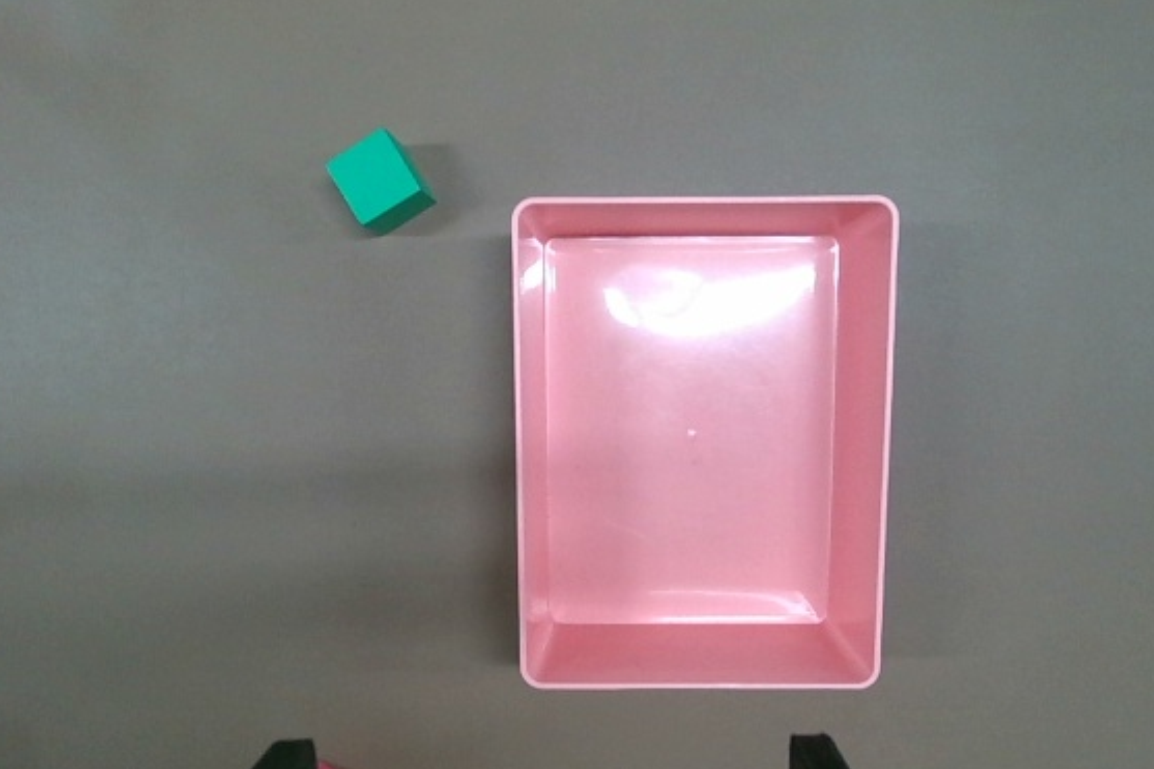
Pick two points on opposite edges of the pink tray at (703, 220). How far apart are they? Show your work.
Real span: about 32.3 cm
Edges: (705, 200), (705, 687)
Span in the image = 687 - 200 = 487 px
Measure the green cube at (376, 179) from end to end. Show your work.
Real span: about 6.1 cm
Edges: (354, 143), (403, 222)
Span in the image = sqrt((403 - 354)^2 + (222 - 143)^2) = 93 px
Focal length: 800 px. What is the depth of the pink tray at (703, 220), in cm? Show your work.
Distance = focal length * real span / span in the image = 800 * 32.3 / 487 = 53.1 cm
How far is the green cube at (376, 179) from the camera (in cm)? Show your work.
Distance = focal length * real span / span in the image = 800 * 6.1 / 93 = 52.5 cm
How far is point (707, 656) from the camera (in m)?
0.580
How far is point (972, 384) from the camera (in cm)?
60.4
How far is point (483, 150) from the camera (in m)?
0.589
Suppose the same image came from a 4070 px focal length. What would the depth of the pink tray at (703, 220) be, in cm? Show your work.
Distance = focal length * real span / span in the image = 4070 * 32.3 / 487 = 269.9 cm
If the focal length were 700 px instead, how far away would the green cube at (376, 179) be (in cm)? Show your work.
Distance = focal length * real span / span in the image = 700 * 6.1 / 93 = 45.9 cm
